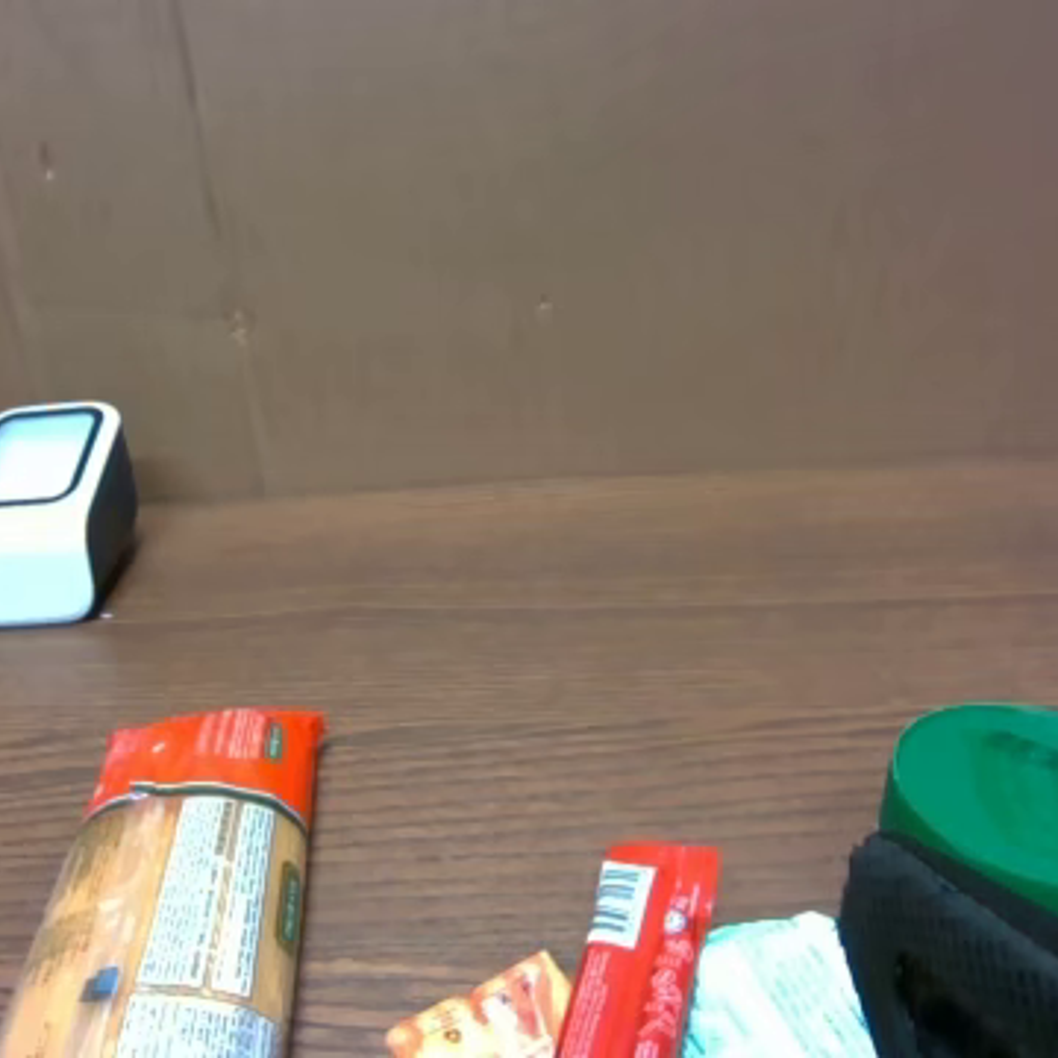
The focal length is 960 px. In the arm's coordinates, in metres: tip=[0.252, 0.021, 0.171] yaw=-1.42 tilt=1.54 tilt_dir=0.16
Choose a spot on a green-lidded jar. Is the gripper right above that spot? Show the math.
Green-lidded jar: at (1044, 809)
Spot straight below the gripper: below the image
Gap right in the image ≈ 0.144 m
Gap up in the image ≈ 0.102 m
Image right, in the arm's axes = (cos(yaw), sin(yaw)) = (cos(-1.42), sin(-1.42)) = (0.150, -0.989)
Image up, in the arm's axes = (-sin(yaw), cos(yaw)) = (0.989, 0.150)
Move = gap right × image right + gap up × image up = 0.144 × (0.150, -0.989) + 0.102 × (0.989, 0.150) = (0.122, -0.127) m
New position = tip + move = (0.252, 0.021) + (0.122, -0.127) = (0.374, -0.106) m
Length of the move = √(0.122² + (-0.127)²) = 0.176 m
Lined up (within 0.02 m)? 0.176 ≥ 0.02, so no
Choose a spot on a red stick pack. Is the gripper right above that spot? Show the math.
Red stick pack: at (636, 941)
Spot straight below the gripper: below the image
Gap right in the image ≈ 0.050 m
Gap up in the image ≈ 0.112 m
Image right, in the arm's axes = (cos(yaw), sin(yaw)) = (cos(-1.42), sin(-1.42)) = (0.150, -0.989)
Image up, in the arm's axes = (-sin(yaw), cos(yaw)) = (0.989, 0.150)
Move = gap right × image right + gap up × image up = 0.050 × (0.150, -0.989) + 0.112 × (0.989, 0.150) = (0.118, -0.033) m
New position = tip + move = (0.252, 0.021) + (0.118, -0.033) = (0.370, -0.012) m
Length of the move = √(0.118² + (-0.033)²) = 0.123 m
Lined up (within 0.02 m)? 0.123 ≥ 0.02, so no
